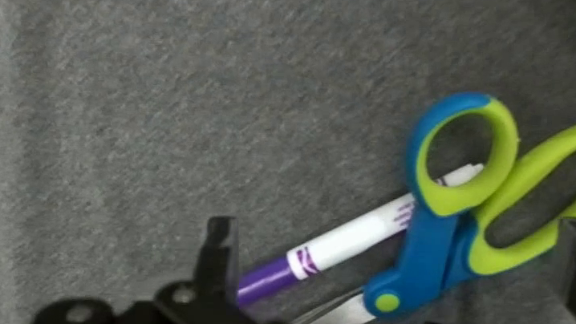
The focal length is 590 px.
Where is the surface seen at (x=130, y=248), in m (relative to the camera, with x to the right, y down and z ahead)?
(-0.078, 0.043, 0.289)

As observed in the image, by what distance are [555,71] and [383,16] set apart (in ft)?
0.248

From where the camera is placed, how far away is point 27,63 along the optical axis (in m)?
0.290

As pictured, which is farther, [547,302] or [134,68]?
[134,68]

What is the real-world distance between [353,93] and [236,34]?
0.196 ft

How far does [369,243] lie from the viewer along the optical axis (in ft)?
0.839

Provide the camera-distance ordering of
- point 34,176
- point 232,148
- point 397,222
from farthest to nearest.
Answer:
point 34,176 > point 232,148 > point 397,222

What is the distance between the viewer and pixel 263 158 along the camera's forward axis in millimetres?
272

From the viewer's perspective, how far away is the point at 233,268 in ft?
0.456

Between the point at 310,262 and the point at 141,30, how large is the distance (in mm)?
133

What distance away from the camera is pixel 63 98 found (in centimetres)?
28.8

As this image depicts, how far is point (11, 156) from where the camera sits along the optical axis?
29.7 cm

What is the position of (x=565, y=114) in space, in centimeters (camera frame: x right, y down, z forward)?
(11.6, -2.0, 24.6)

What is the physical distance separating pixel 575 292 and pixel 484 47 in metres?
0.132

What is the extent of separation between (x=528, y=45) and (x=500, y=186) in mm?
63

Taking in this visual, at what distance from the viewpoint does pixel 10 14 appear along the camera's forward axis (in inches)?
11.40

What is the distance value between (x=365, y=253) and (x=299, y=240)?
1.22 inches

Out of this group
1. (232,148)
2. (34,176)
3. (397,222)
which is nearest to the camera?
(397,222)

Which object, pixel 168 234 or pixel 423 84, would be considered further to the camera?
pixel 168 234

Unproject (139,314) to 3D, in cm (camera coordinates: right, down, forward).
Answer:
(-3.0, 3.0, 11.6)

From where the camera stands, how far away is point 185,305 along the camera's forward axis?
0.110 m

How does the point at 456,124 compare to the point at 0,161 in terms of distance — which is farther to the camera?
the point at 0,161

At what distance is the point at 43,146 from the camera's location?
29.3cm
